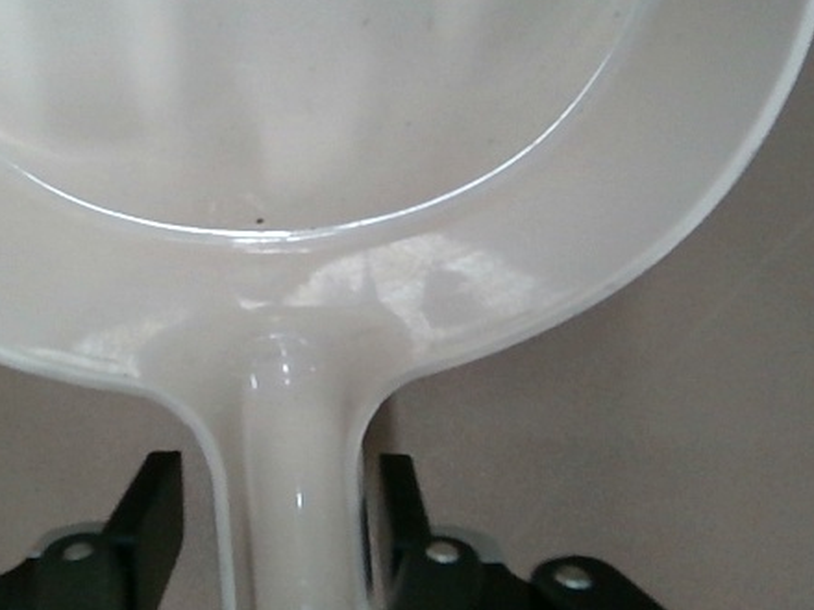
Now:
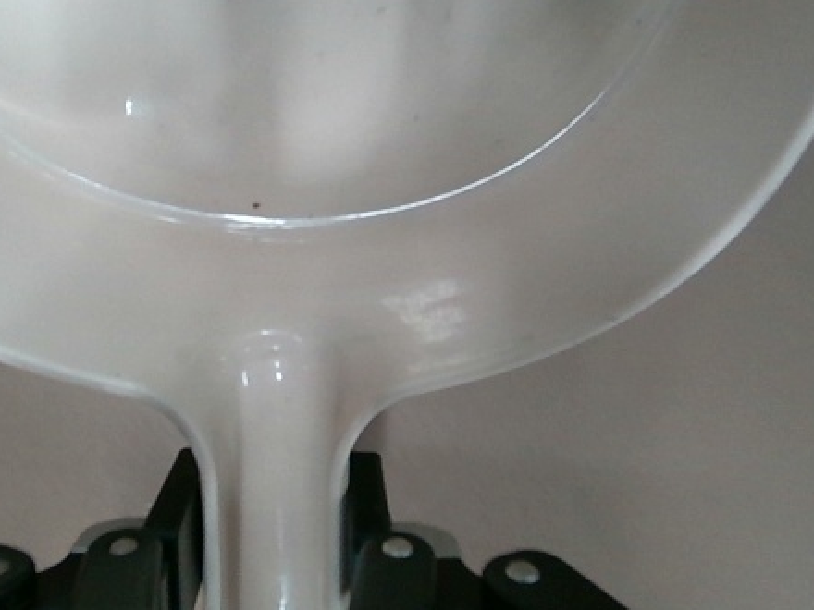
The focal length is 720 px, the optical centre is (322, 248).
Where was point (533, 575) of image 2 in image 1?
on the gripper
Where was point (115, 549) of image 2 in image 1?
on the gripper
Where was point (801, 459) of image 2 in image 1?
out of view
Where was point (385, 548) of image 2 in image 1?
on the gripper
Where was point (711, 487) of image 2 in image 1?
out of view
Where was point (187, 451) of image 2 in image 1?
on the gripper
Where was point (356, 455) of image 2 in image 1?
on the gripper
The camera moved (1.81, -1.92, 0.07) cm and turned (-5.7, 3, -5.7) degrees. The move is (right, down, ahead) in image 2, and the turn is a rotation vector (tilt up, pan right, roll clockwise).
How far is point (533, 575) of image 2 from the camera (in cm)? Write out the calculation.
In image 1: it moves with the camera, so can't triangulate
Estimated depth ~ 10.8 cm
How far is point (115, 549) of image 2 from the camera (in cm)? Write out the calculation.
In image 1: it moves with the camera, so can't triangulate
Estimated depth ~ 11.6 cm
